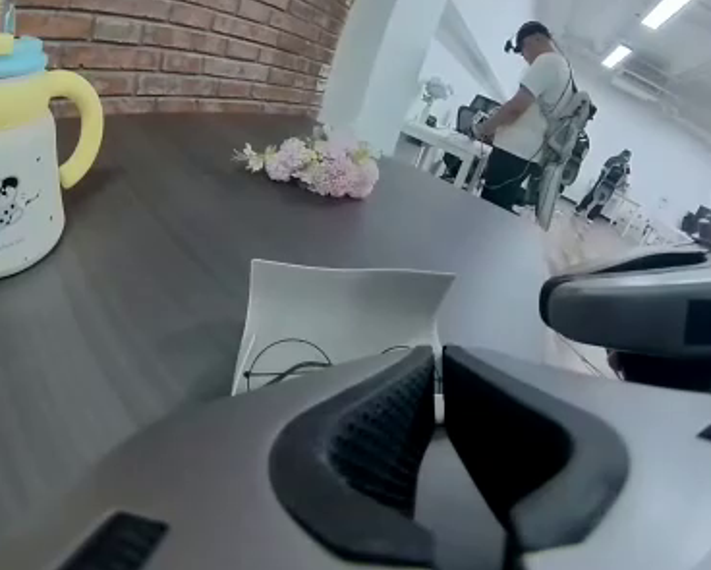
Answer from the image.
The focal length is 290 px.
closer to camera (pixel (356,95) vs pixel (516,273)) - pixel (516,273)
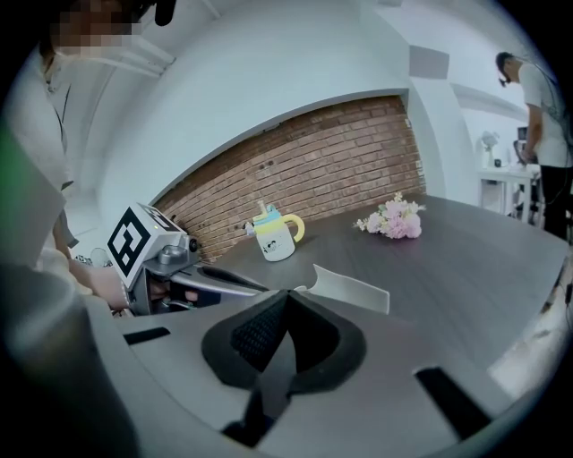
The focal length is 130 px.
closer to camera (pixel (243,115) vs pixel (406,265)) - pixel (406,265)
